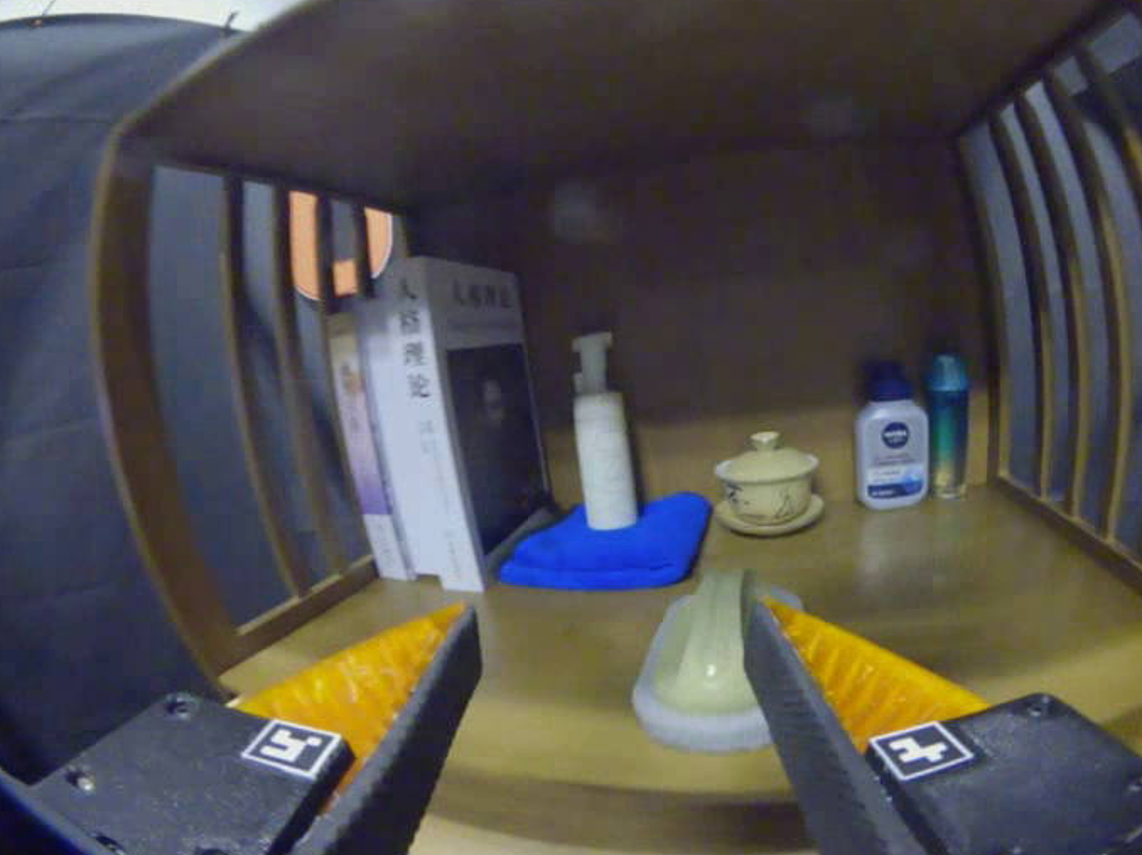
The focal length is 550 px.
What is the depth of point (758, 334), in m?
0.459
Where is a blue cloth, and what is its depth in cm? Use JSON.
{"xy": [576, 559], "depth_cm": 36.7}
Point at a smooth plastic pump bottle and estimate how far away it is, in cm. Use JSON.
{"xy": [597, 407], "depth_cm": 44.9}
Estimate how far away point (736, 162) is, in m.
0.439
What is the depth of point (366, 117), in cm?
28.1
